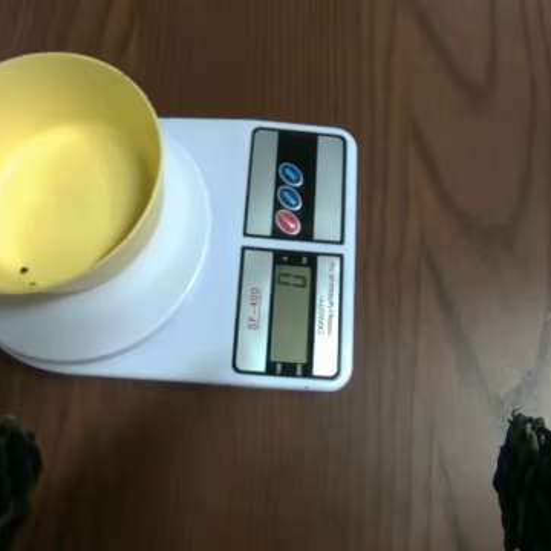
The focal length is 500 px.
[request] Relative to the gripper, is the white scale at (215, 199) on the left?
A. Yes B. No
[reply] A. Yes
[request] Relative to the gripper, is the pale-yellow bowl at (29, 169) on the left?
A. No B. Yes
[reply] B. Yes
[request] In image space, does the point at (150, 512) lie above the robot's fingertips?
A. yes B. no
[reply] B. no
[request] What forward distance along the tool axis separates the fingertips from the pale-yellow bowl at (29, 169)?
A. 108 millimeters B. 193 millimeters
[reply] B. 193 millimeters
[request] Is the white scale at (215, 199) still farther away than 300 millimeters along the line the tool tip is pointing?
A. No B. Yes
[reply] A. No
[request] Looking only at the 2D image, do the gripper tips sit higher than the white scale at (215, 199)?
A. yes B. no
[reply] B. no
